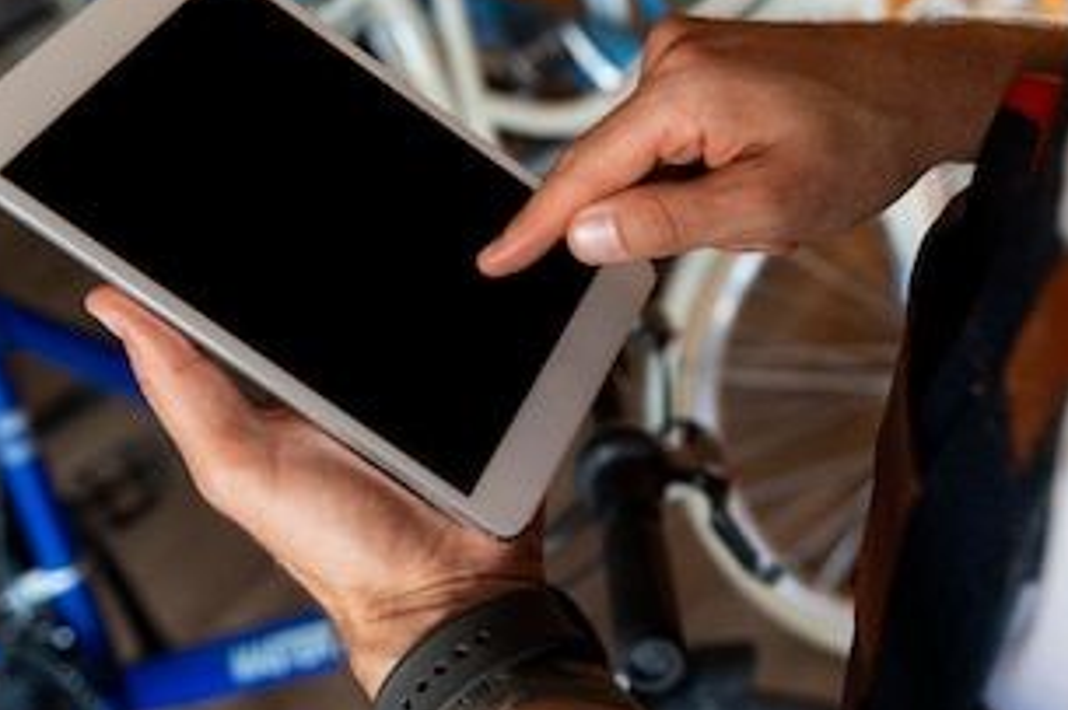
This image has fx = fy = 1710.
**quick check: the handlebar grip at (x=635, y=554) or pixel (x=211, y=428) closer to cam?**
pixel (x=211, y=428)

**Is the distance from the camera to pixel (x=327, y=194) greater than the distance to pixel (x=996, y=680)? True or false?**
true

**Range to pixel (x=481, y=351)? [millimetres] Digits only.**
606

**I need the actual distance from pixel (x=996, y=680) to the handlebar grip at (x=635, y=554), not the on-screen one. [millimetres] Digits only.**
303

